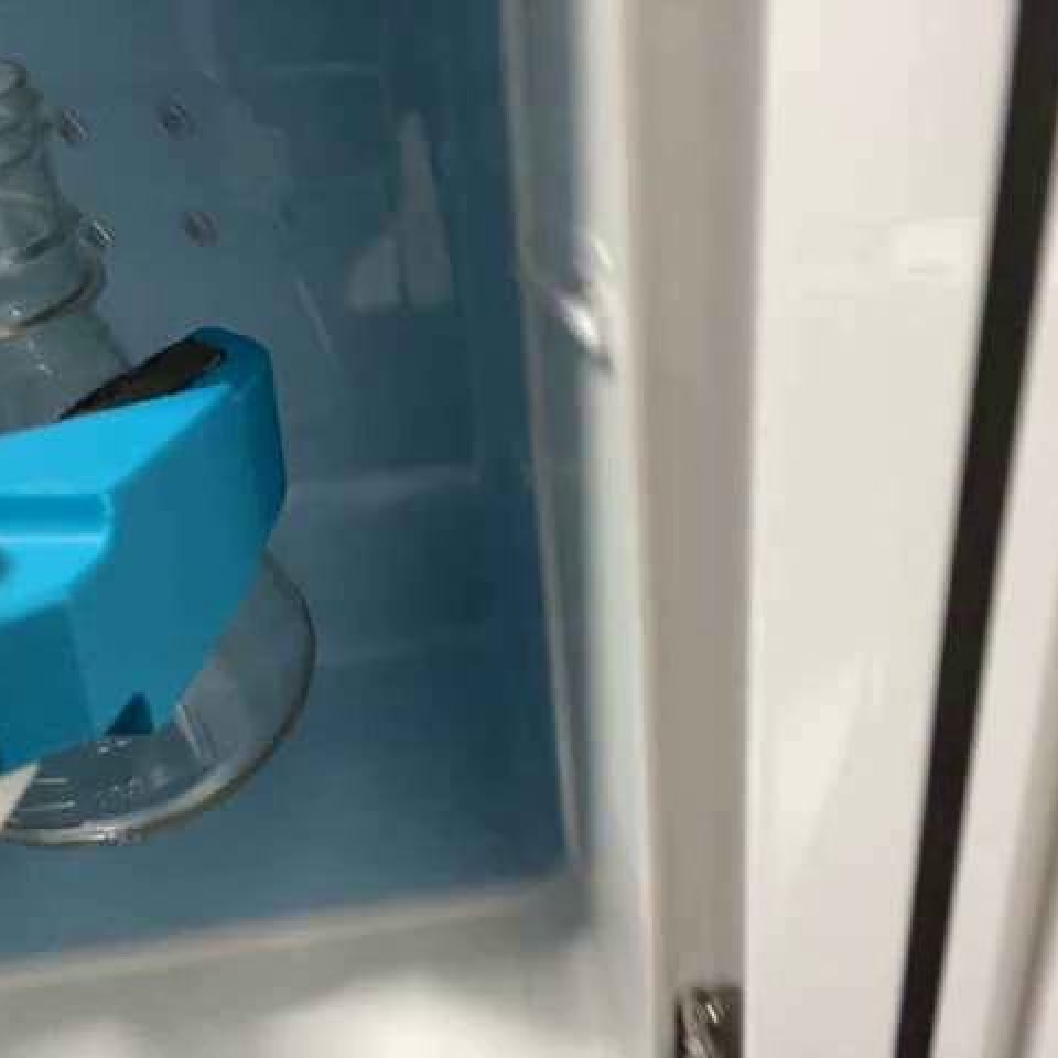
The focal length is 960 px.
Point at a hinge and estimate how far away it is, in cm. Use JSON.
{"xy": [708, 1008], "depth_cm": 16.4}
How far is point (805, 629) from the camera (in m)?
0.121
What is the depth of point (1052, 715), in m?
0.096
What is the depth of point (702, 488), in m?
0.128
